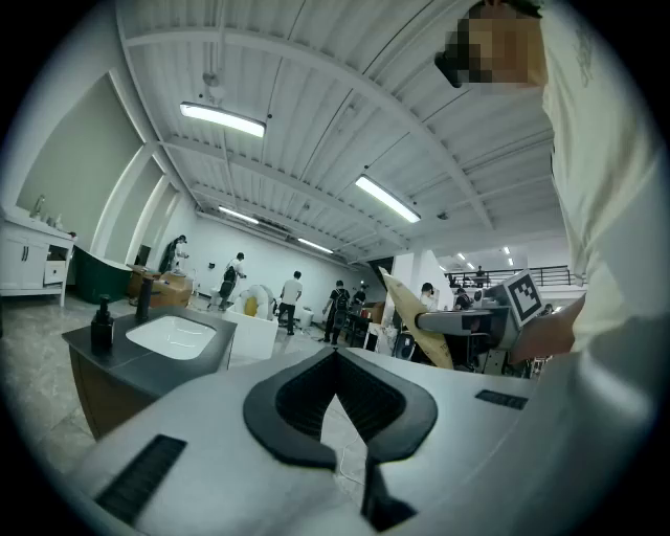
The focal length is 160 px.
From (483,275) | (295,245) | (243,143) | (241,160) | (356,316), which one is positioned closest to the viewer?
(243,143)

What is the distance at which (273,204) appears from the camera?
3.75 m

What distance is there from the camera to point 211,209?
4311mm

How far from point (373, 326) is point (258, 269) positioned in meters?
3.97

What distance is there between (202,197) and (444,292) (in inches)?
356.15

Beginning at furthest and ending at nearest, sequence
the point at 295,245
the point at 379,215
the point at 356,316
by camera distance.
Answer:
the point at 295,245 > the point at 356,316 > the point at 379,215

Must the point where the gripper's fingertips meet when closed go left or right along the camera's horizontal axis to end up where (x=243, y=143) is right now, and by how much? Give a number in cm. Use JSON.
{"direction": "left", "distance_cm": 148.8}

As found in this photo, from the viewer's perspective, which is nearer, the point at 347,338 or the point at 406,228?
the point at 406,228

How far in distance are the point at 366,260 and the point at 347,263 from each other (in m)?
0.90

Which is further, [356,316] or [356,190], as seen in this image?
[356,316]

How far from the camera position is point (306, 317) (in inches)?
211.61

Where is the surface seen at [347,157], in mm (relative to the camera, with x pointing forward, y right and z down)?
(1940, 158, -1547)

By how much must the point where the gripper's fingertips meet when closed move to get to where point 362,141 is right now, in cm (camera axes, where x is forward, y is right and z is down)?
(152.0, 32.5, -161.5)

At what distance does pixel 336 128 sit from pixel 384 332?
11.978 ft

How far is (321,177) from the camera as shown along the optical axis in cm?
246.3

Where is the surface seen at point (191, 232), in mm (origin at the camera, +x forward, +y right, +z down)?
(3962, -4661, -1128)

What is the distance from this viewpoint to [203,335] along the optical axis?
2.096ft

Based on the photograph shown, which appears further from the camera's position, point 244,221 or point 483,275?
point 483,275

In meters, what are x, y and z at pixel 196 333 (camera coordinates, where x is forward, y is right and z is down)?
(0.623, -0.722, 0.341)

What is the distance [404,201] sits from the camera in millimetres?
2511

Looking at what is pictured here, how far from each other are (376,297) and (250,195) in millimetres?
5600

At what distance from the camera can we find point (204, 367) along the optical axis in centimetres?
41.4

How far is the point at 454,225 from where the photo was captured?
2625 mm

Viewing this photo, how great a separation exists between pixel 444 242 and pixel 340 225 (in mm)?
2490

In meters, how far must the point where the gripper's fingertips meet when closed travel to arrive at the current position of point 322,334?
5.15

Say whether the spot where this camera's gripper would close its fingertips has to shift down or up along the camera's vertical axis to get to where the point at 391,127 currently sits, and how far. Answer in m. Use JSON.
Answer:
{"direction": "up", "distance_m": 1.604}

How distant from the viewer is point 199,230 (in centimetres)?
418.0
